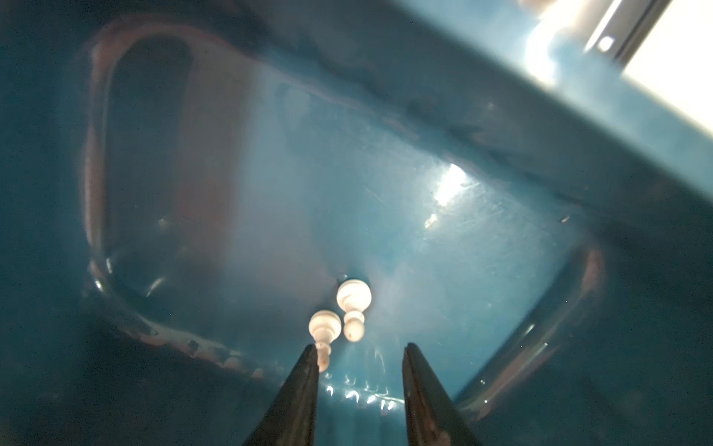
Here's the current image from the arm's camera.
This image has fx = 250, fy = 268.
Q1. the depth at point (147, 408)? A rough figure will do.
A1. 0.11 meters

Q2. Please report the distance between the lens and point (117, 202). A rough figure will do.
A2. 0.10 meters

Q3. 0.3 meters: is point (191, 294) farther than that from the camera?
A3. No

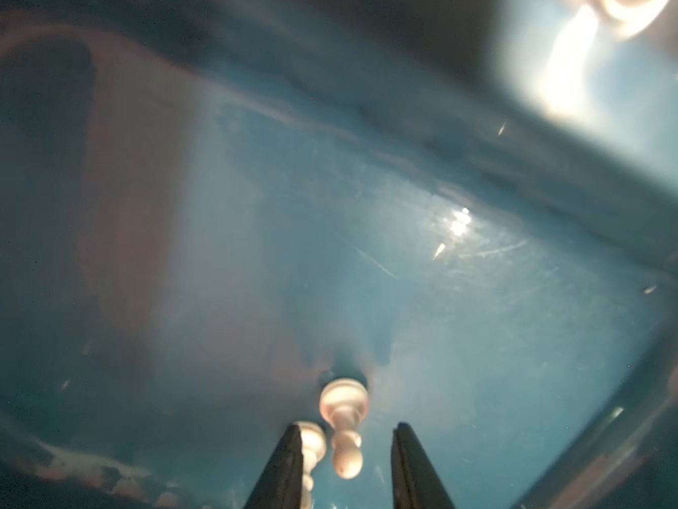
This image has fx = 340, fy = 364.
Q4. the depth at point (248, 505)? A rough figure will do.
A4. 0.07 meters

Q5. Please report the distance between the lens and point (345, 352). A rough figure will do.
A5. 0.11 meters

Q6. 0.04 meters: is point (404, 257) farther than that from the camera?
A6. Yes

